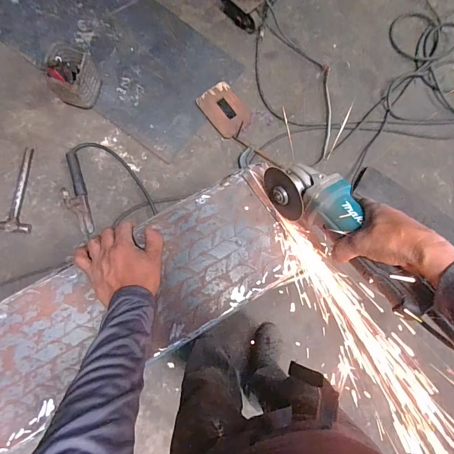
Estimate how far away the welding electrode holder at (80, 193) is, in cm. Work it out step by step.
Edge pixels: (67, 152), (89, 238)
Actual span ≈ 33.8 cm
Span in the image = √((89 - 67)² + (238 - 152)²) = 89 px
Focal length ≈ 340 px
Distance from the camera = focal length × actual span / span in the image = 340 × 33.8 / 89 = 129.1 cm
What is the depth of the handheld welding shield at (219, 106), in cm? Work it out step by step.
Edge pixels: (203, 92), (238, 135)
Actual span ≈ 22.8 cm
Span in the image = √((238 - 203)² + (135 - 92)²) = 55 px
Distance from the camera = focal length × actual span / span in the image = 340 × 22.8 / 55 = 140.9 cm
